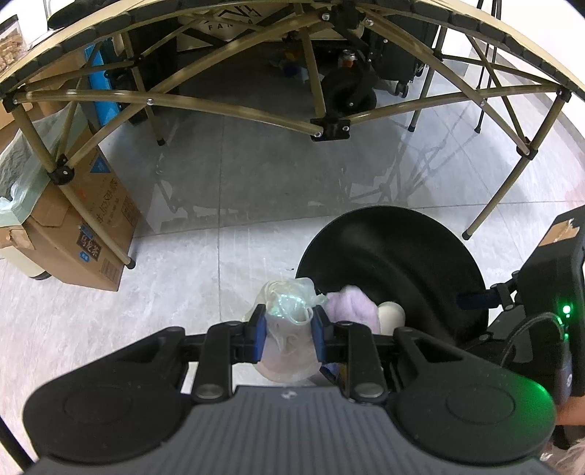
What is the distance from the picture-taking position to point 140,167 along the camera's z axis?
2.364ft

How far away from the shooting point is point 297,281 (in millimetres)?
152

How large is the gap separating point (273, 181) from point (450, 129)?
730mm

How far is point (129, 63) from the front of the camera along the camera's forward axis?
47.8 centimetres

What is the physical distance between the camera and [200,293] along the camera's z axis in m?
0.54

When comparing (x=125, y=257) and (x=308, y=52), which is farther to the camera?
(x=125, y=257)

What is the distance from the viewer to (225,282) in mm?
554

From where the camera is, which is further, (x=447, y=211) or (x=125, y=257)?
(x=447, y=211)

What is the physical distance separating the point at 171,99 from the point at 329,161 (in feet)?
1.78

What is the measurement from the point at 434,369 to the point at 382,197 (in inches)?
25.79

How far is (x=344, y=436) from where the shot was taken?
1.74 inches

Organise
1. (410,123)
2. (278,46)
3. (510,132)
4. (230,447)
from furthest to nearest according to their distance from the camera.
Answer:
(278,46)
(410,123)
(510,132)
(230,447)

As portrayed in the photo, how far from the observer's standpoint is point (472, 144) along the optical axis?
81.7 centimetres

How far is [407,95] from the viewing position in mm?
958

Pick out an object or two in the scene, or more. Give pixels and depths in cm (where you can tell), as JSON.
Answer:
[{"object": "crumpled clear plastic bag", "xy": [289, 322]}, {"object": "green bag", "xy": [68, 135], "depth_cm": 31.4}]

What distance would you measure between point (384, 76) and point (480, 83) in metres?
0.87

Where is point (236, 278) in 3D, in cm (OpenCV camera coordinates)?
(-11.2, 7.2, 55.8)

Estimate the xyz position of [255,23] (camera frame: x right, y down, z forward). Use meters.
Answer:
(-0.093, -0.592, 0.553)
